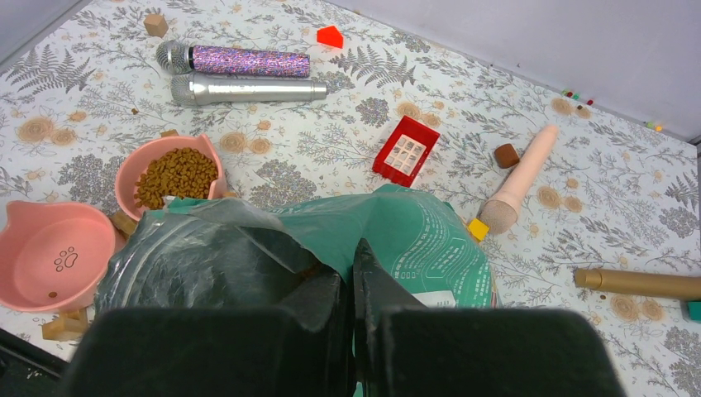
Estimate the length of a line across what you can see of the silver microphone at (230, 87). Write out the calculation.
Actual size ≈ 23.2 cm
Endpoints: (171, 90), (326, 84)
Size in pixels = √((326 − 171)² + (90 − 84)²) = 155 px
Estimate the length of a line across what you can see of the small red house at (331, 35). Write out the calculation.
Actual size ≈ 4.7 cm
Endpoints: (317, 32), (343, 38)
Size in pixels = √((343 − 317)² + (38 − 32)²) = 27 px
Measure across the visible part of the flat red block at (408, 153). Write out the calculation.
Actual size ≈ 6.7 cm
Endpoints: (386, 141), (424, 162)
Size in pixels = √((424 − 386)² + (162 − 141)²) = 43 px
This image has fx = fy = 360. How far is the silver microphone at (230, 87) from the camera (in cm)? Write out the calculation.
Distance from the camera = focal length × actual size ÷ size in pixels = 360 × 23.2 ÷ 155 = 53.9 cm
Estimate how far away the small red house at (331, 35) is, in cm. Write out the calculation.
Distance from the camera = focal length × actual size ÷ size in pixels = 360 × 4.7 ÷ 27 = 62.7 cm
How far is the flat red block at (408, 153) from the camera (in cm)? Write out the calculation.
Distance from the camera = focal length × actual size ÷ size in pixels = 360 × 6.7 ÷ 43 = 56.1 cm
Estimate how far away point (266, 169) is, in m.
0.526
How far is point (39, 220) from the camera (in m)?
0.417
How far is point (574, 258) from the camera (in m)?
0.519
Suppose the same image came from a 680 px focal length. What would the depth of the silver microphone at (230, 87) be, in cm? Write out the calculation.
Distance from the camera = focal length × actual size ÷ size in pixels = 680 × 23.2 ÷ 155 = 101.8 cm
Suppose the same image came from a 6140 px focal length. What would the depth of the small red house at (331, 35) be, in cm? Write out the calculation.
Distance from the camera = focal length × actual size ÷ size in pixels = 6140 × 4.7 ÷ 27 = 1068.8 cm
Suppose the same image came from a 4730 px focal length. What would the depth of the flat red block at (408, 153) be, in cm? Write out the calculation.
Distance from the camera = focal length × actual size ÷ size in pixels = 4730 × 6.7 ÷ 43 = 737.0 cm
